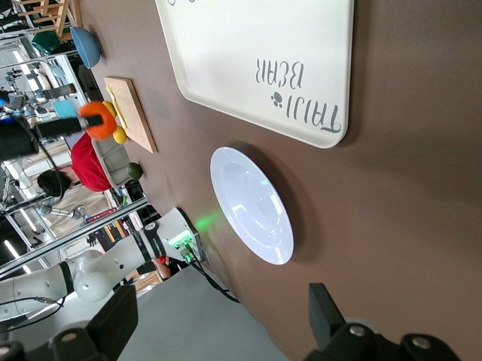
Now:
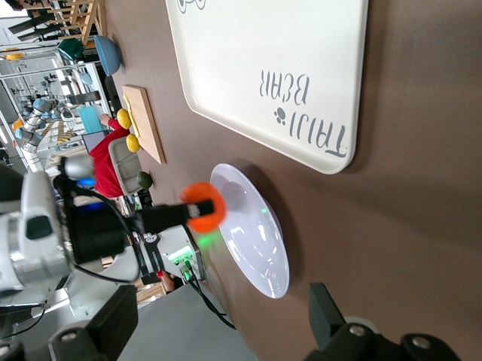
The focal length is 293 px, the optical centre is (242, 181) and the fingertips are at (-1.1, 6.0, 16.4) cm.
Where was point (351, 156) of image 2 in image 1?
[344, 131]
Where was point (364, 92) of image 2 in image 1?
[353, 75]
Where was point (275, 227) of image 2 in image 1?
[278, 200]
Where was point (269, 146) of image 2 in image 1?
[268, 127]
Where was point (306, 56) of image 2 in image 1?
[300, 45]
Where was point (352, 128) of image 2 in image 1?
[344, 107]
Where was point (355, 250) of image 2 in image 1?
[351, 212]
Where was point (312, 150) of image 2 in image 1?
[308, 129]
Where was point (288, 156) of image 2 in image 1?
[286, 135]
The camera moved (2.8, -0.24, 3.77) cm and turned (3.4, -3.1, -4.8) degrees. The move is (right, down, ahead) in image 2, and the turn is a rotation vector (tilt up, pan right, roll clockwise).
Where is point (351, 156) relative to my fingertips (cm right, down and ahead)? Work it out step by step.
In image 1: (344, 131)
Lens distortion: small, but there's too little parallax to triangulate reliably
Estimated depth: about 24.9 cm
Right of the camera = (x - centre x) * depth / focal length = (351 - 242) * 24.9 / 293 = 9.3 cm
Down from the camera = (y - centre y) * depth / focal length = (156 - 181) * 24.9 / 293 = -2.1 cm
Offset = (right, down, depth) - fingertips = (9.3, -2.1, 24.9) - (-1.1, 6.0, 16.4) = (10.4, -8.1, 8.5) cm
Would closing now pinch that exact spot? no
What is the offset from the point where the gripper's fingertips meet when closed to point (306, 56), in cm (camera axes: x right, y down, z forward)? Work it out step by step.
In image 1: (300, 45)
Lens distortion: small
Corrected for the turn = (300, 45) rotated by (-3.4, 3.1, 4.8) degrees = (325, 70)
Disparity in x = 325 - 306 = 19 px
Pixels from centre = 325 - 242 = 83 px
Depth = (focal length * move right - pixels from centre * move ahead) / disparity = (293 * 2.8 - 83 * 3.77) / 19 = (820.4 - 312.91) / 19 = 507.49 / 19 = 26.7 cm
Right of the camera: about 5.9 cm
Down from the camera: about -11.6 cm
Offset = (right, down, depth) - fingertips = (5.9, -11.6, 26.7) - (-1.1, 6.0, 16.4) = (7.0, -17.6, 10.3) cm
Would closing now pinch that exact spot? no
